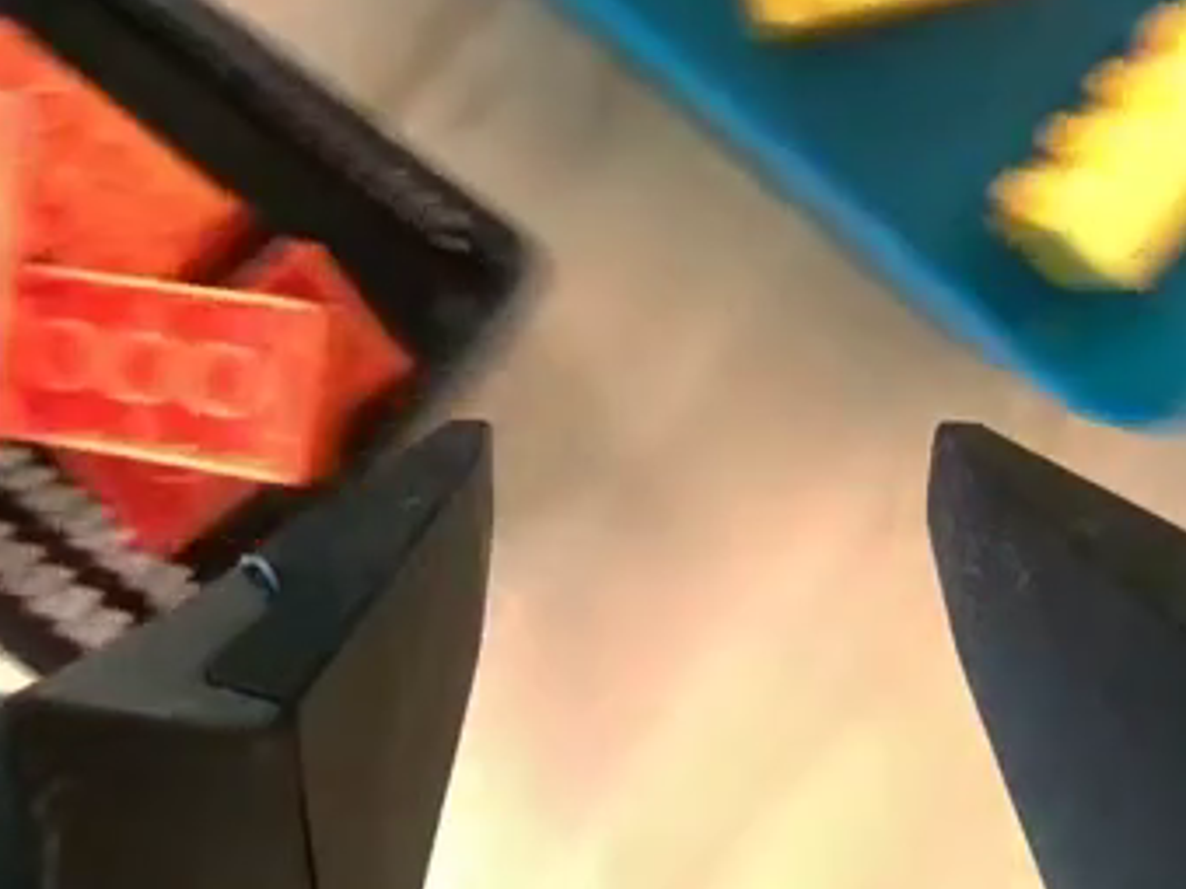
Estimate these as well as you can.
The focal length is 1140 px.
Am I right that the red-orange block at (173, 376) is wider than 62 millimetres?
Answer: No
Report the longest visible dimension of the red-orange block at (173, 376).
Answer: 57 millimetres
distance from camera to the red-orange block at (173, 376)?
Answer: 203 millimetres
